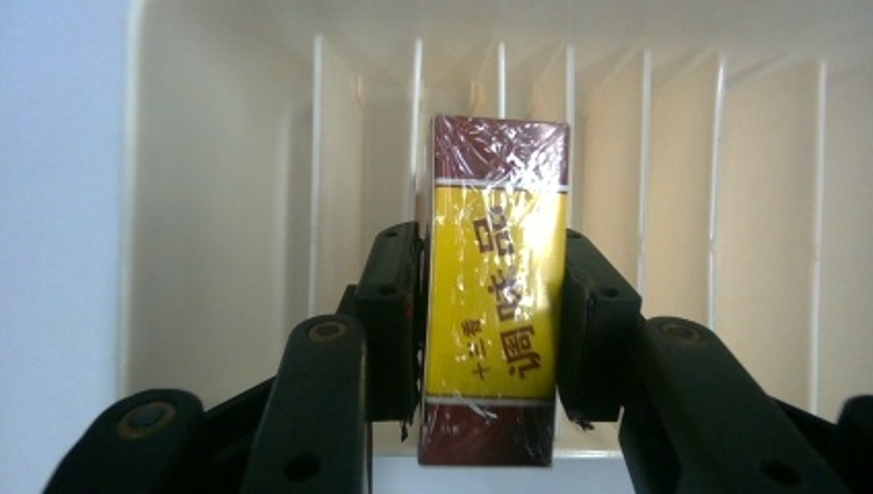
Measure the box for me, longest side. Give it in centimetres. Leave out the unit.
6.0
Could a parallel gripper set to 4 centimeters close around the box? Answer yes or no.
Yes
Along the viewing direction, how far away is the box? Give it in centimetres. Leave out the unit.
7.8
